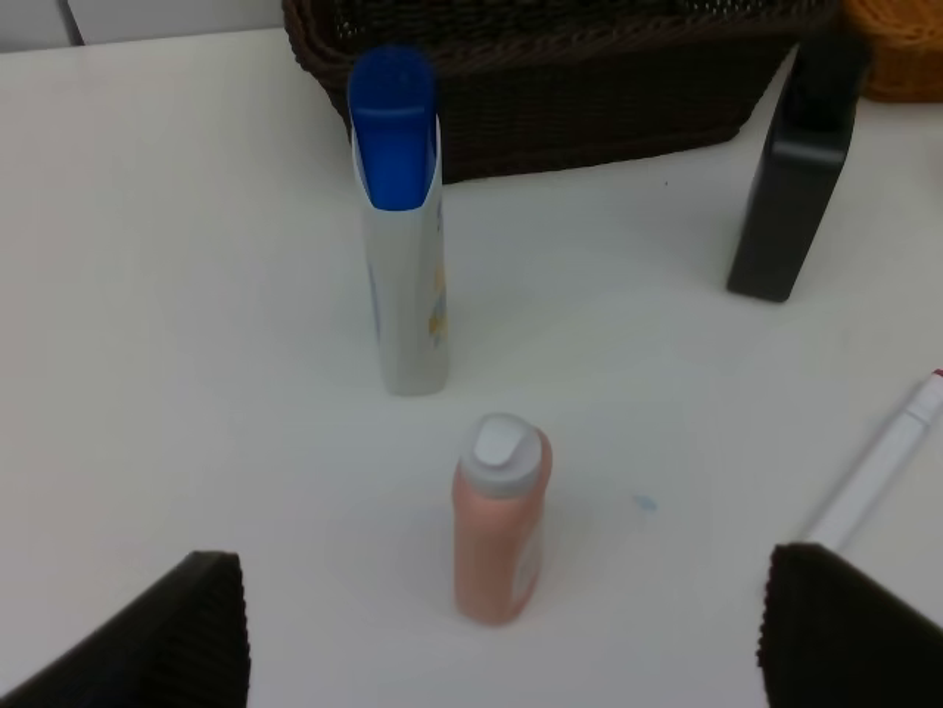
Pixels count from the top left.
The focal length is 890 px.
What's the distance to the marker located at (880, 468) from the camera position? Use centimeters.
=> 42.6 cm
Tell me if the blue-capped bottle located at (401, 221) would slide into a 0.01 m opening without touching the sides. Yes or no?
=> no
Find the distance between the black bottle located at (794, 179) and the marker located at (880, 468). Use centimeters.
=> 14.2 cm
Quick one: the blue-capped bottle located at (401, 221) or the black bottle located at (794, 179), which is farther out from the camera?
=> the black bottle
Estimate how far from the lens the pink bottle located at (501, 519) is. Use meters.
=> 0.310 m
